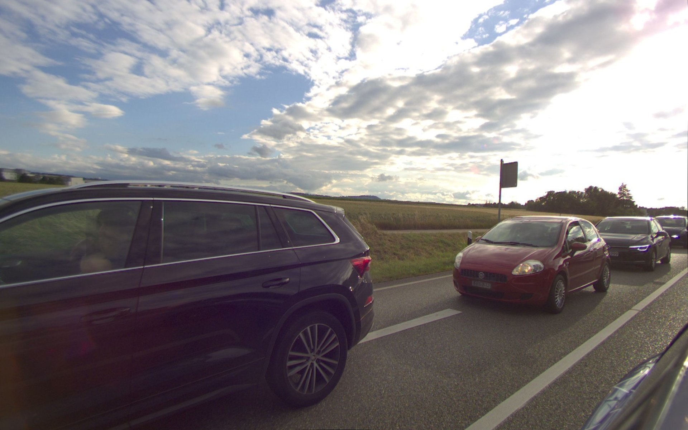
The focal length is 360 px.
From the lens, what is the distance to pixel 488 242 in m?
6.30

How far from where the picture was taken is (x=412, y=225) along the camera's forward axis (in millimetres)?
21641

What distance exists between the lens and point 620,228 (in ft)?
39.9

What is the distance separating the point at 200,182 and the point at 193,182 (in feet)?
0.17

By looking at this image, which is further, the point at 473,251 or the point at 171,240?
the point at 473,251

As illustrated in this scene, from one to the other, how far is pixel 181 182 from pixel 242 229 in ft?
2.34

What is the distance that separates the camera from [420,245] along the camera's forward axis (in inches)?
578

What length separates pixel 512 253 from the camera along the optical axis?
563 cm

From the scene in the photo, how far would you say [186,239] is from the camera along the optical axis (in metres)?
2.40

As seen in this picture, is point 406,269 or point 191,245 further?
point 406,269

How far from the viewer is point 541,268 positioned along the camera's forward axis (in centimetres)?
523

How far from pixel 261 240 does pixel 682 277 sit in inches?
413

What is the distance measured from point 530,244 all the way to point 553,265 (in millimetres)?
602

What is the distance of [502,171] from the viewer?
14937 millimetres

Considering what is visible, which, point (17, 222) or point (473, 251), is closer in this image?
point (17, 222)

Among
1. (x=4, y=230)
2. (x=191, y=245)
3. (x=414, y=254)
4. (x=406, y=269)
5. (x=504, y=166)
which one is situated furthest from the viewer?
(x=504, y=166)

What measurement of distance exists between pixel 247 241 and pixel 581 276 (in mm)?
5834

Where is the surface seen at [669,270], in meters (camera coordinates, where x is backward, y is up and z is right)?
(-9.60, -1.53, 8.91)

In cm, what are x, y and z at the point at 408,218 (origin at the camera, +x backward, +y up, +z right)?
(-2216, -45, 429)

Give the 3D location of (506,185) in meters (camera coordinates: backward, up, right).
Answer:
(-14.96, 1.01, 7.05)

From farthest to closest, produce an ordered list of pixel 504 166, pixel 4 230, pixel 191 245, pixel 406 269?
pixel 504 166 > pixel 406 269 > pixel 191 245 > pixel 4 230

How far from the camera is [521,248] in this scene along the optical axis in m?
5.72

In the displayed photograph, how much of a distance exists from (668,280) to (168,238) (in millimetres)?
10381
